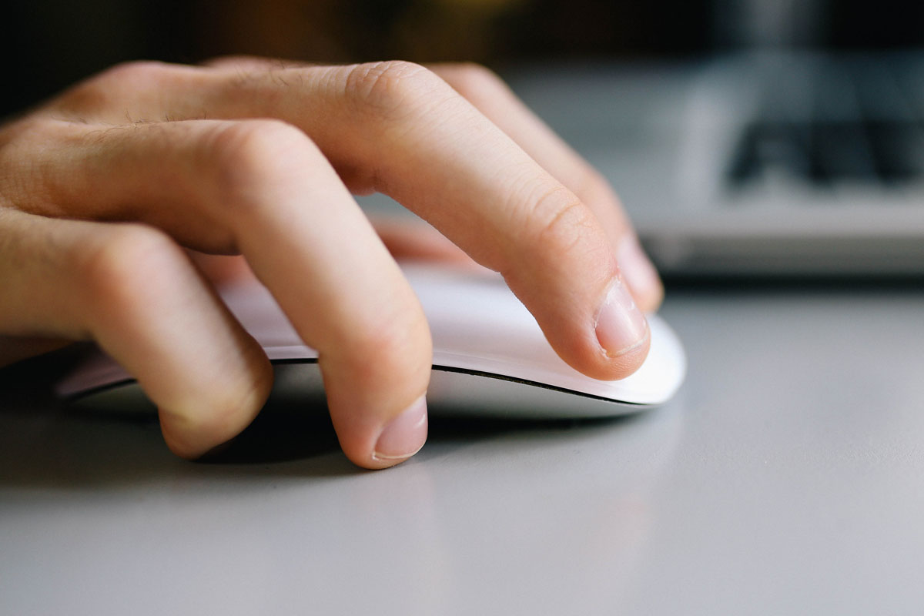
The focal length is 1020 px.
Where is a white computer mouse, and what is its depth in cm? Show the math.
Position in the image: (465, 353)
Endpoints: (68, 376), (682, 366)
Size in pixels = √((682 - 68)² + (376 - 366)²) = 614 px
Physical size ≈ 10.8 cm
Depth = focal length · physical size / size in pixels = 1020 · 10.8 / 614 = 17.9 cm
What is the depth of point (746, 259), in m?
0.243
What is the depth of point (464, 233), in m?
0.172
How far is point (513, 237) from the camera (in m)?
0.168
